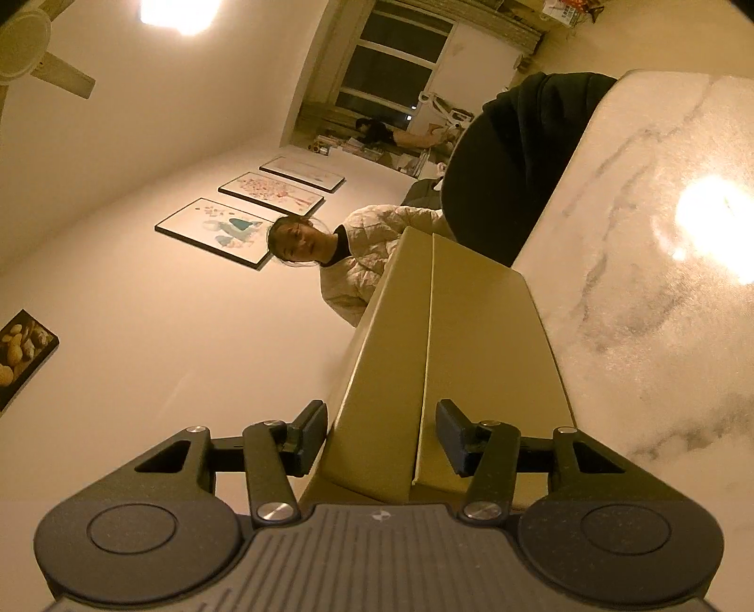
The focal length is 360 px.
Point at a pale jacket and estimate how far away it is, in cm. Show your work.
Location: (349, 281)
Endpoints: (323, 297), (422, 208)
Apparent span = sqrt((422 - 323)^2 + (297 - 208)^2) = 133 px
True span ≈ 52.7 cm
Depth = focal length * true span / apparent span = 360 * 52.7 / 133 = 142.6 cm
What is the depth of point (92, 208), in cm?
163.7
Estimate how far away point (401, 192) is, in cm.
345.7
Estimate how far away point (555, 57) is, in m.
2.422
